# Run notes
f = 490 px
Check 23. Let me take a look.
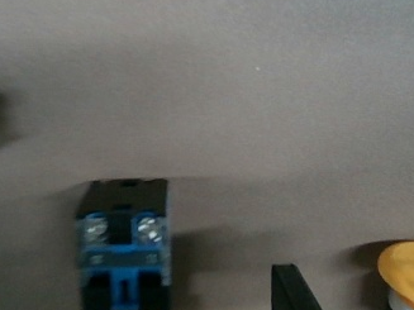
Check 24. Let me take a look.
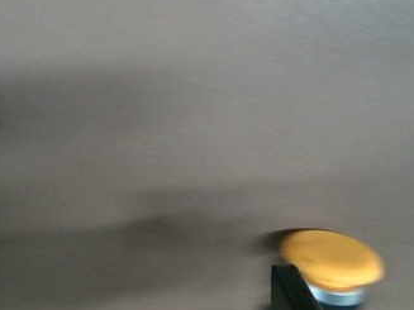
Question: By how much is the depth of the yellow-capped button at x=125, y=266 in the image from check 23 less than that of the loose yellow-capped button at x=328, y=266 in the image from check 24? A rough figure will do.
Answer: 39 millimeters

